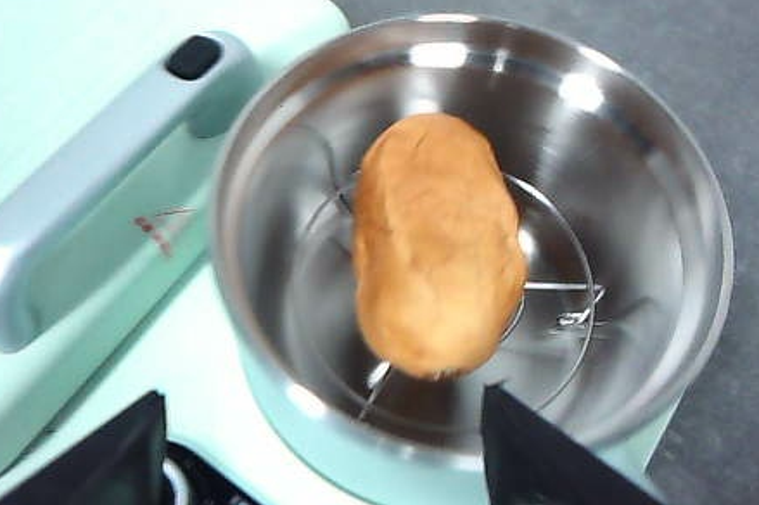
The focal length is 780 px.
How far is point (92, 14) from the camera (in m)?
0.344
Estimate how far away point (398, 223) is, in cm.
23.8
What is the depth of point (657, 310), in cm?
24.7
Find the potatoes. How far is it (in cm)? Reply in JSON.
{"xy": [438, 242], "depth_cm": 23.4}
